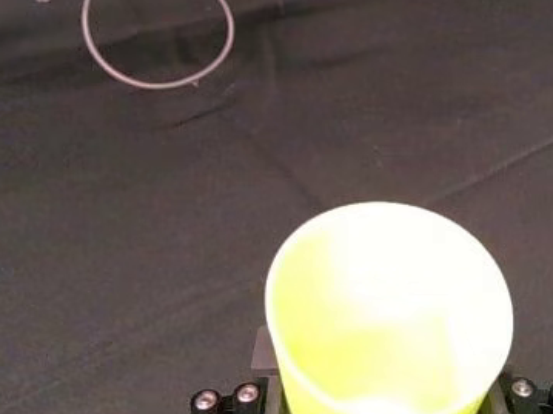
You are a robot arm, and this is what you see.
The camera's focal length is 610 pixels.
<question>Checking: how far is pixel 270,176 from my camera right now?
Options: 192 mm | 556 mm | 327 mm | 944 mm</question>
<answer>327 mm</answer>
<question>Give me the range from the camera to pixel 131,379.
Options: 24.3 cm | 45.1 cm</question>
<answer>24.3 cm</answer>
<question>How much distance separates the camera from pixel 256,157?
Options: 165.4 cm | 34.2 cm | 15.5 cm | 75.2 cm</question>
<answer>34.2 cm</answer>
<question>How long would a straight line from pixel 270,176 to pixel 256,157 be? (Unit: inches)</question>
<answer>0.8 in.</answer>
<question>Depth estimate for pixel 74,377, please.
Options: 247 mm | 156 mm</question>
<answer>247 mm</answer>
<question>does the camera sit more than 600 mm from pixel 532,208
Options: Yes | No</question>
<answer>No</answer>
